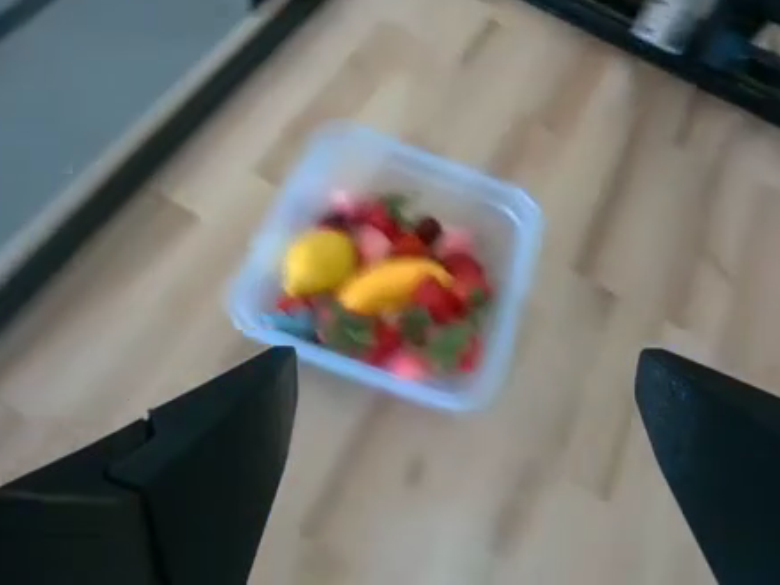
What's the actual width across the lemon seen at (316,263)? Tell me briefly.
0.055 m wide.
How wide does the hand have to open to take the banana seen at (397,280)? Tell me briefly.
About 0.039 m, judging by the image.
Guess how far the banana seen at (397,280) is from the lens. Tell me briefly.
0.408 m, roughly.
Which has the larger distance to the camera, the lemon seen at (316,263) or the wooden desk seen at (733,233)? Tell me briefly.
It's the wooden desk.
